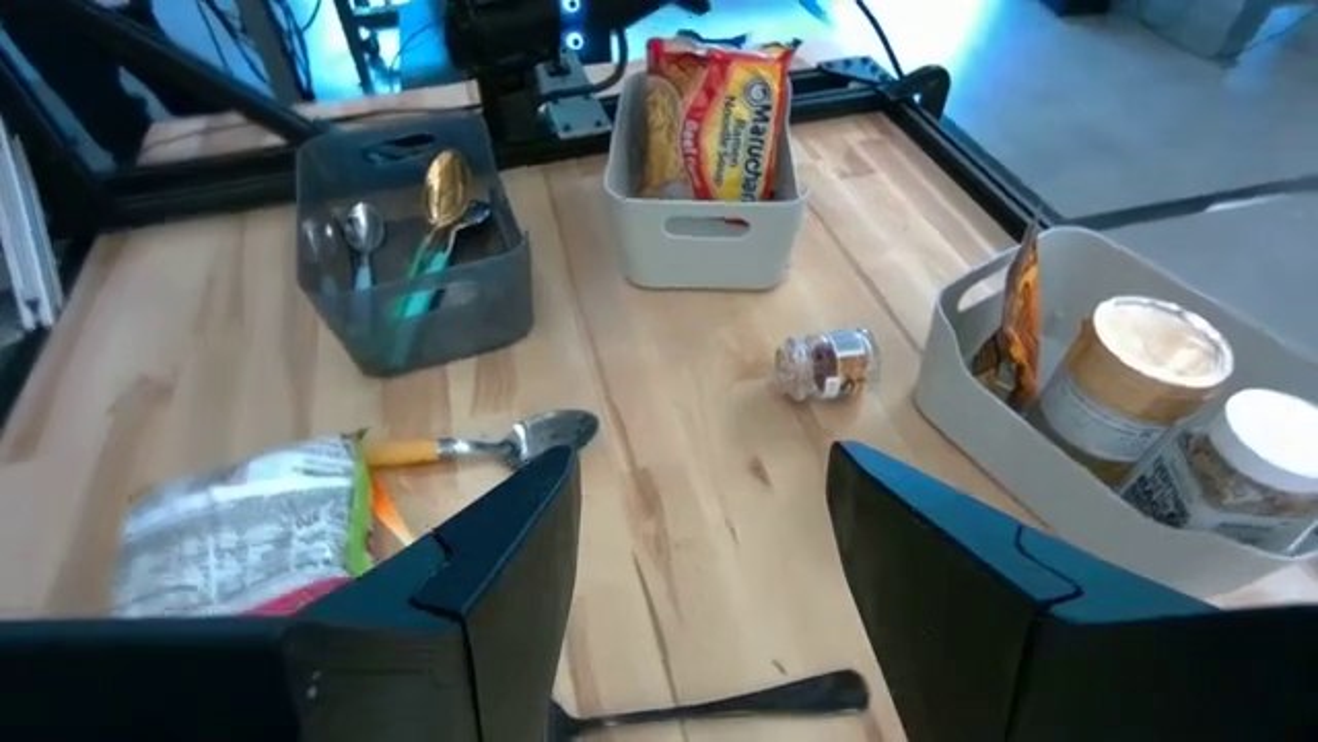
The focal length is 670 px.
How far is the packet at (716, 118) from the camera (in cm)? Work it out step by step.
Actual size ≈ 10.2 cm
Edges: (647, 115), (783, 122)
Apparent size = √((783 − 647)² + (122 − 115)²) = 136 px
Distance = focal length × actual size ÷ apparent size = 670 × 10.2 ÷ 136 = 50.2 cm
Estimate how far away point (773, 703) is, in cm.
30.6
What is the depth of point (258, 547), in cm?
31.4
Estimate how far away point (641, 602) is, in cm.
34.1
